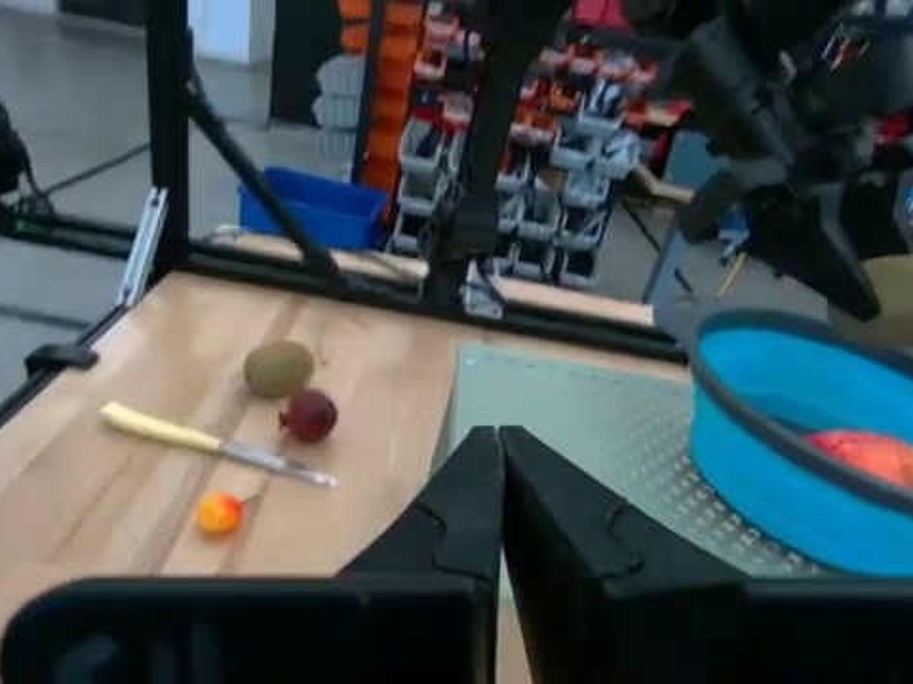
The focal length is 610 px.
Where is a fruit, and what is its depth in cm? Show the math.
Position in the image: (310, 415)
Opposite edges: (297, 438), (323, 392)
Span in pixels = √((323 − 297)² + (438 − 392)²) = 53 px
Physical span ≈ 4.8 cm
Depth = focal length × physical span / span in pixels = 610 × 4.8 / 53 = 55.2 cm
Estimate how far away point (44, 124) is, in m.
3.282
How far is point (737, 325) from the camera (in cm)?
41.0
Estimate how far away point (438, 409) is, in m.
0.657
